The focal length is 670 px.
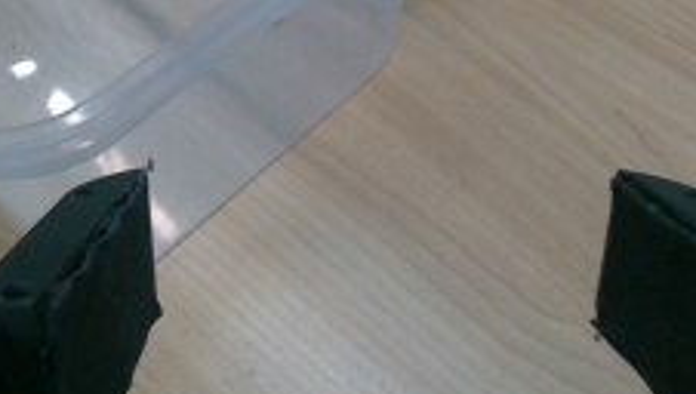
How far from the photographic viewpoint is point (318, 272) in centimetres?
24.4

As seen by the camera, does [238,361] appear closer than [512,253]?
Yes

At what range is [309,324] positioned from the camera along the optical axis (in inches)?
9.27

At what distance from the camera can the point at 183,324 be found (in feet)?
0.758

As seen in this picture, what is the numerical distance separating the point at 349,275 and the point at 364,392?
0.041 m

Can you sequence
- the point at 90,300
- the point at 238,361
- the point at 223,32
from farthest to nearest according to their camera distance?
the point at 238,361 → the point at 223,32 → the point at 90,300

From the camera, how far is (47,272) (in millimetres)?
70

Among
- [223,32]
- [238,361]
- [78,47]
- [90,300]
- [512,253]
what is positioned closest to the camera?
[90,300]

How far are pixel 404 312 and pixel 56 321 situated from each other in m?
0.183

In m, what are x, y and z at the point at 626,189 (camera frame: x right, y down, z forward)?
(0.038, -0.001, 0.093)

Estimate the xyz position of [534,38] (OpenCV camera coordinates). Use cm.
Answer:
(8.5, -7.3, 30.6)

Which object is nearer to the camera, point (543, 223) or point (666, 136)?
point (543, 223)

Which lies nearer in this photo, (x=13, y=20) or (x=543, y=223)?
(x=543, y=223)

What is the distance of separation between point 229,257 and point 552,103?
15.2 cm

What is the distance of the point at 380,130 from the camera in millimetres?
275

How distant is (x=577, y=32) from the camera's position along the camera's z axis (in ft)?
1.019

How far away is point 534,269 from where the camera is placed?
25.3 centimetres

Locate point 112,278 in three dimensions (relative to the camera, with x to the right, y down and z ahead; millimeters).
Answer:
(-29, 10, 81)

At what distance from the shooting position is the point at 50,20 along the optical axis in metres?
0.285

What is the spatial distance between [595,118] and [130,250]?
9.65 inches

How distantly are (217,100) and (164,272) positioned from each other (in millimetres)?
64

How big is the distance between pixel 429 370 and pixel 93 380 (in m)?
0.171

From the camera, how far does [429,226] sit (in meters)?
0.257
